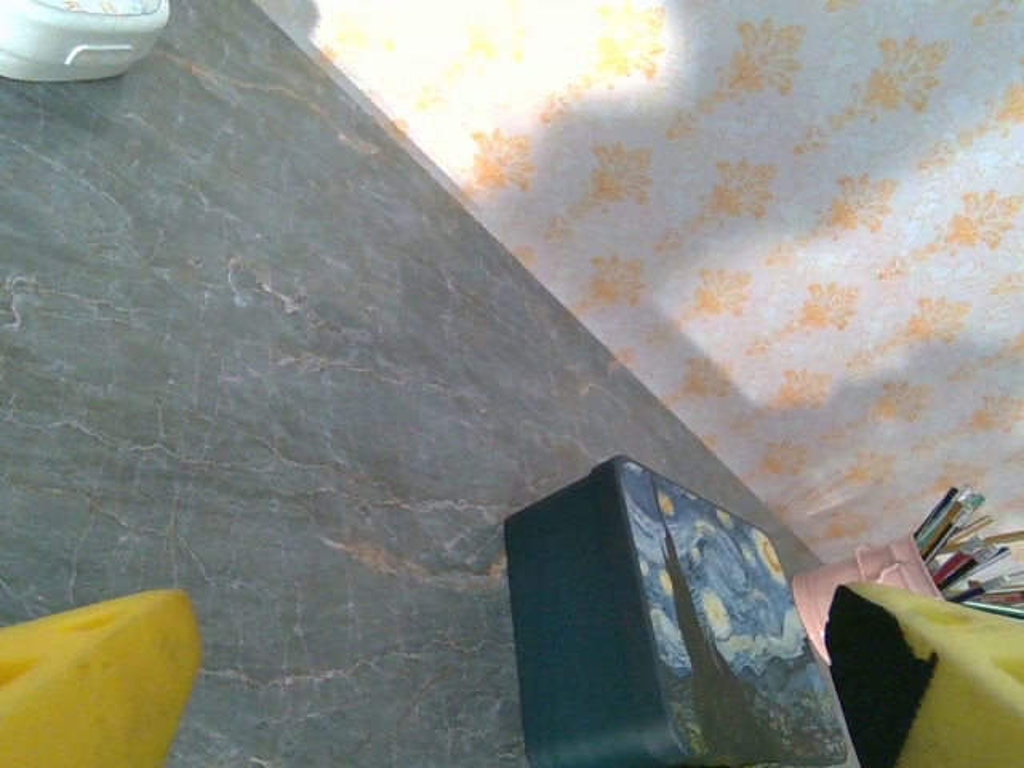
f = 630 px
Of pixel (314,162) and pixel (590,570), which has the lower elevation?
pixel (314,162)
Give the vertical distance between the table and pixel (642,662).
66 millimetres
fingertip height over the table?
144 millimetres
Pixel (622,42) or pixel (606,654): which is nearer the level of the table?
pixel (606,654)
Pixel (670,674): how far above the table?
73 millimetres
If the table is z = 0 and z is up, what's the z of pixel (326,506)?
0 millimetres
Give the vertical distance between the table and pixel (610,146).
106 millimetres
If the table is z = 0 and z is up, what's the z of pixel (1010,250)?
290 millimetres
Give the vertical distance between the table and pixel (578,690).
32 millimetres
